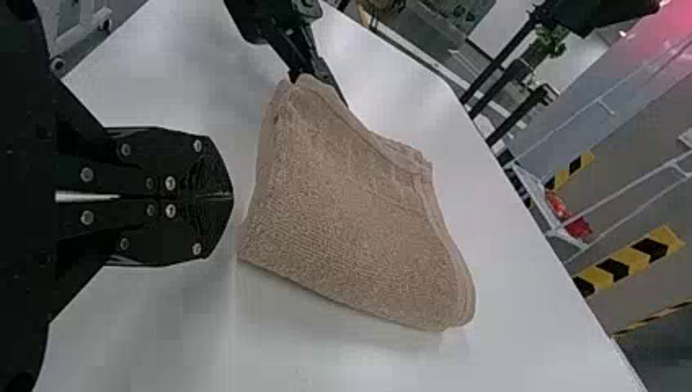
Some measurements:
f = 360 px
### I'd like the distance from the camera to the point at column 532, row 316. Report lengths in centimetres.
36.9

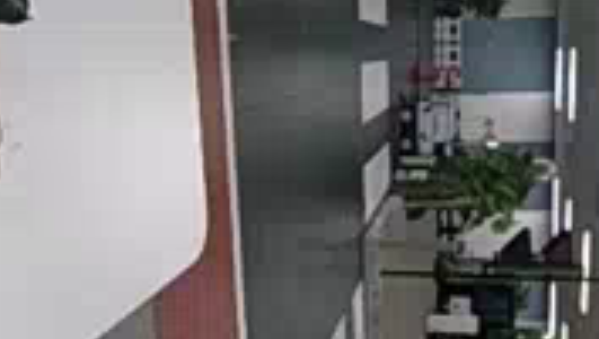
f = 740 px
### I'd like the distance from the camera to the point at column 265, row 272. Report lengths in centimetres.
384.5

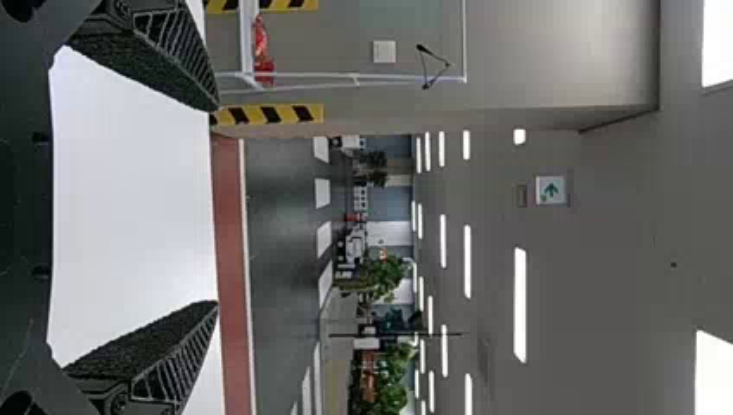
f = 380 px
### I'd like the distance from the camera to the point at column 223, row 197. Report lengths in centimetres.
285.3

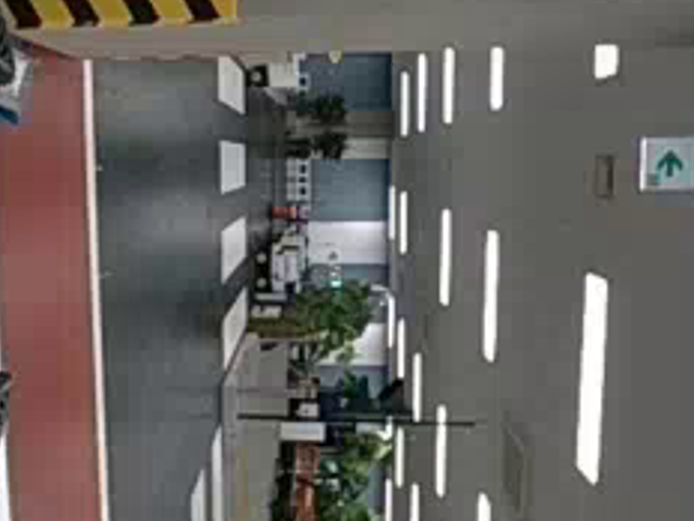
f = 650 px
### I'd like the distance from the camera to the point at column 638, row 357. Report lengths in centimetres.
364.6

